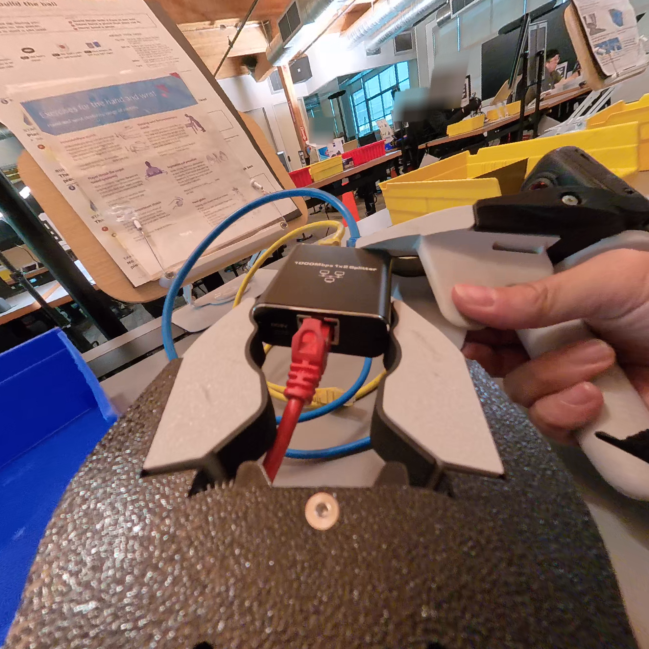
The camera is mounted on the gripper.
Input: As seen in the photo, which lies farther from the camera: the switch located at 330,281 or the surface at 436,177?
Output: The surface at 436,177
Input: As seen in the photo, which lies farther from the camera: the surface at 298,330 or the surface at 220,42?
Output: The surface at 220,42
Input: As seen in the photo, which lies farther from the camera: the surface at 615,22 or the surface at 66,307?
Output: The surface at 66,307
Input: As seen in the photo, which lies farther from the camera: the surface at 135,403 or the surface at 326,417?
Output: The surface at 326,417
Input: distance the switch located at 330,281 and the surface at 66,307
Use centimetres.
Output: Around 263.6 cm
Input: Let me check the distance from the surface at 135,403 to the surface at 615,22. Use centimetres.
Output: Around 142.3 cm
